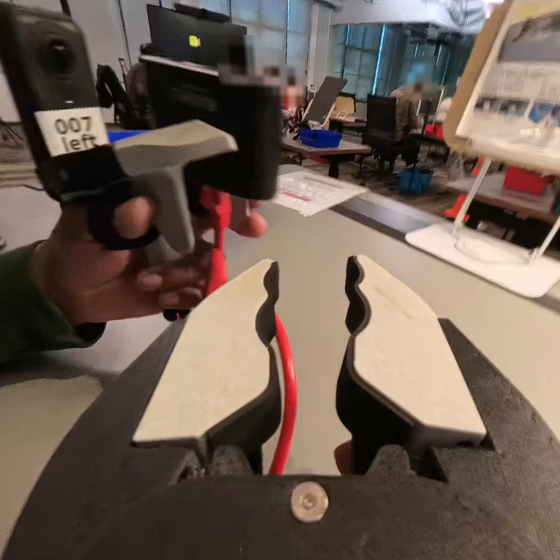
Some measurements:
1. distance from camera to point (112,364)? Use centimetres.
29cm
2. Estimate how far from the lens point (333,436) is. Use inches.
9in
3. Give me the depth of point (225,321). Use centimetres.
9cm
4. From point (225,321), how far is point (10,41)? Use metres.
0.22m
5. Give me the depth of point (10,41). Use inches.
8in
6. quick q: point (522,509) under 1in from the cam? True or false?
false
